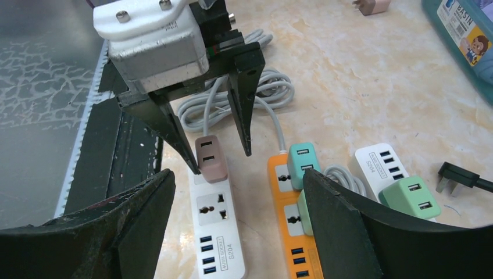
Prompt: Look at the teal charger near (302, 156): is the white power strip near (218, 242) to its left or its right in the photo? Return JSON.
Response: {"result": "left"}

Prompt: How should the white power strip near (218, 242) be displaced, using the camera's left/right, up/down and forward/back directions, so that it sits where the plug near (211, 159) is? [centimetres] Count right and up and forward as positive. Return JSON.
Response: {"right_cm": -0.7, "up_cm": 8.9, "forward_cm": -0.2}

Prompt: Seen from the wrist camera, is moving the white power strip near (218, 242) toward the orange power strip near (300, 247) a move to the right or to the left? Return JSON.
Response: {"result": "right"}

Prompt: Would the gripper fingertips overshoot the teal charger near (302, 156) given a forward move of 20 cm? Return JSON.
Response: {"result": true}

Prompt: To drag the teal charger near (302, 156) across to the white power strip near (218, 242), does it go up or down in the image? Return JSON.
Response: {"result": "down"}

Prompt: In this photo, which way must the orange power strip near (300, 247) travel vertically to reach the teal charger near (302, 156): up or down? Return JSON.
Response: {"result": "up"}

